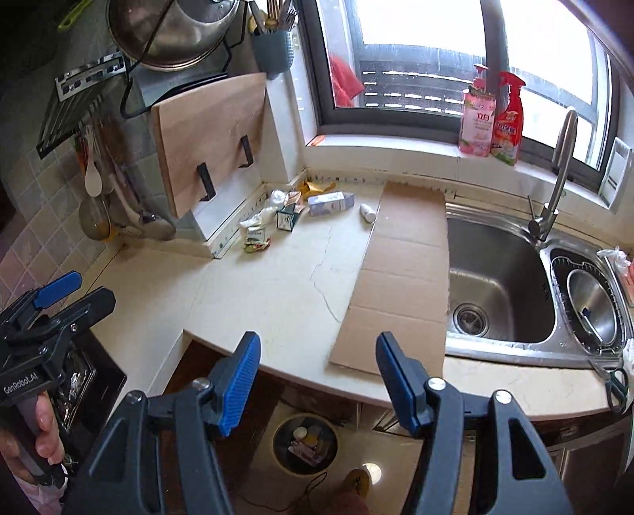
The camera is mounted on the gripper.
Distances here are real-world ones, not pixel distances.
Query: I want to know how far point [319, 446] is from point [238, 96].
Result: 112.3 cm
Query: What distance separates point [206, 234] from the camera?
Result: 51.3 cm
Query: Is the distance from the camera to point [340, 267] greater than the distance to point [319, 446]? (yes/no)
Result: no
